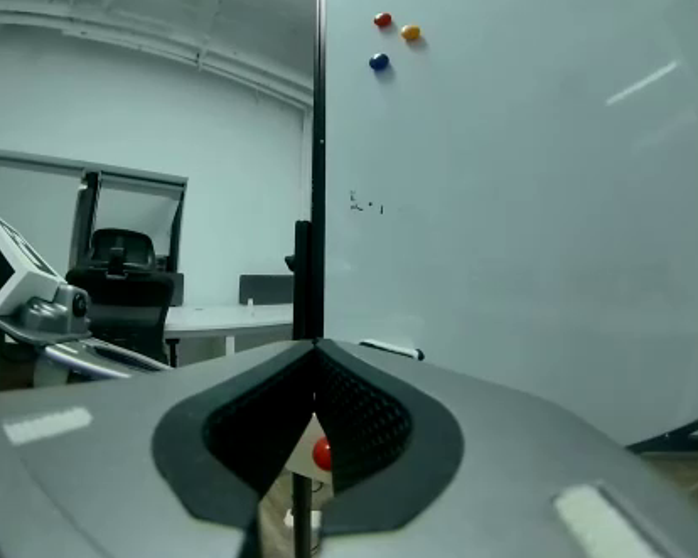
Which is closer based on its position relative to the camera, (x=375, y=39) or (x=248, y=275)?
(x=375, y=39)

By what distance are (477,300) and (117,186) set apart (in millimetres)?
2493

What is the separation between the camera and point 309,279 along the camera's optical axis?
333 mm

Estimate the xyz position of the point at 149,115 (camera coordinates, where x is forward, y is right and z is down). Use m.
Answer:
(1.426, -1.654, -1.285)

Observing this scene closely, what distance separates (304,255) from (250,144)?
226.5 centimetres

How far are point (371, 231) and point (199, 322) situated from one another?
1.48m

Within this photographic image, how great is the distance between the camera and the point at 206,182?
1856 millimetres

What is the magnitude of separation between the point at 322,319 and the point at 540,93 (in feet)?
1.34

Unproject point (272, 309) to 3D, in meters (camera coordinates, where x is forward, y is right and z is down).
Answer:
(1.985, -0.600, 0.253)

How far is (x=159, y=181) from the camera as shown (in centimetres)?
167.8

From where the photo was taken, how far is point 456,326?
28.7 centimetres

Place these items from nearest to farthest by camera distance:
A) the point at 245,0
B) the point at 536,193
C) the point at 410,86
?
the point at 536,193, the point at 410,86, the point at 245,0

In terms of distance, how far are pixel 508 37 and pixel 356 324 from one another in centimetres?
45.1

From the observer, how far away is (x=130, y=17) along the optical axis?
2.793ft

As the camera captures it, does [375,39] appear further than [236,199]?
No

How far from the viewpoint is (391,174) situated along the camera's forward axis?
0.979 feet

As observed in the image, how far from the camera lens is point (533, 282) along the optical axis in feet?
0.85

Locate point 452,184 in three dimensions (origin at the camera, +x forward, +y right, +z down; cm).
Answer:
(27.8, 12.5, -10.6)

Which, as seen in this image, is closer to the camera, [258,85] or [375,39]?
[375,39]

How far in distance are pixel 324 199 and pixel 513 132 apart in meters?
0.26

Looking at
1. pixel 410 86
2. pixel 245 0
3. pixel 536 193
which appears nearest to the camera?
pixel 536 193

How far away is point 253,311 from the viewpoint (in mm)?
1867

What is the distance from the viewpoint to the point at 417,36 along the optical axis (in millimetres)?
267
